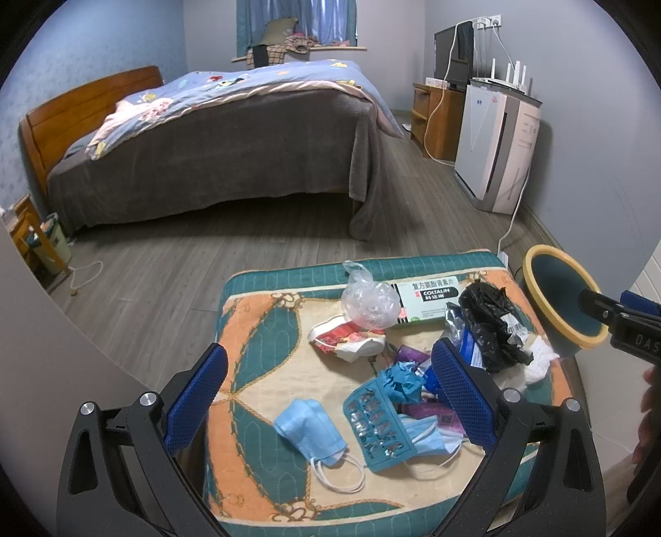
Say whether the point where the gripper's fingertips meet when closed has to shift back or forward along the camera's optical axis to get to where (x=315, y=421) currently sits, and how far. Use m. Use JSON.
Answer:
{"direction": "forward", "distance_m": 0.101}

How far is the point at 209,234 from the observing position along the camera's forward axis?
0.902m

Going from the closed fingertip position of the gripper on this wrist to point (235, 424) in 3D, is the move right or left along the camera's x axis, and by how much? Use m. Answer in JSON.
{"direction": "left", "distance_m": 0.114}

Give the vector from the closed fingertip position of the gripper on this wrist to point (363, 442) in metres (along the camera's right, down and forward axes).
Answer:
(0.035, 0.148, 0.098)

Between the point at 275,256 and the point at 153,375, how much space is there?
52.3cm

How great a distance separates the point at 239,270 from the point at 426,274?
1.875 ft

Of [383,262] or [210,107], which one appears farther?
[210,107]

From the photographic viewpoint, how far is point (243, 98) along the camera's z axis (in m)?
0.631

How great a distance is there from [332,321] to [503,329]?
0.222 m

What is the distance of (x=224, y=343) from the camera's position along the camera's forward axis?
32.8 centimetres

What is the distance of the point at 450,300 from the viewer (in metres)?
0.351

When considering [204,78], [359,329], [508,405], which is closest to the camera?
[508,405]

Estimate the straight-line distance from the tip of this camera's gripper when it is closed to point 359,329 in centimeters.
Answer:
20.3

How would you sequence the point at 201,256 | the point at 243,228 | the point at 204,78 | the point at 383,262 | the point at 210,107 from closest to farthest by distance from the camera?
the point at 383,262, the point at 210,107, the point at 201,256, the point at 243,228, the point at 204,78

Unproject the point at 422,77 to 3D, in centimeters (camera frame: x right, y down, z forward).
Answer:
(111.4, -238.7, 227.2)

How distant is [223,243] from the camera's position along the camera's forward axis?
862mm

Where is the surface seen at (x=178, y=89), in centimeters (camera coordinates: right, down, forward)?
(-124.6, -149.8, 138.0)

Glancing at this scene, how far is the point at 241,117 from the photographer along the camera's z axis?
660 mm

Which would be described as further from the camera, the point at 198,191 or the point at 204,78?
the point at 204,78

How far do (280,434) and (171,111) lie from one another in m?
1.008

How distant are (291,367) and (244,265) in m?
0.542

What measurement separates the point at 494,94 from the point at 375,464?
1208mm

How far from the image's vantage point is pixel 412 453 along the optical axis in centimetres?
18.3

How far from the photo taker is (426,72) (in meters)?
2.194

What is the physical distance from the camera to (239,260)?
0.797 meters

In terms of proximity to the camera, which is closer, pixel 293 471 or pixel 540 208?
pixel 293 471

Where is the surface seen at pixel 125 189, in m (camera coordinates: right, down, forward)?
(-0.914, -0.370, 0.810)
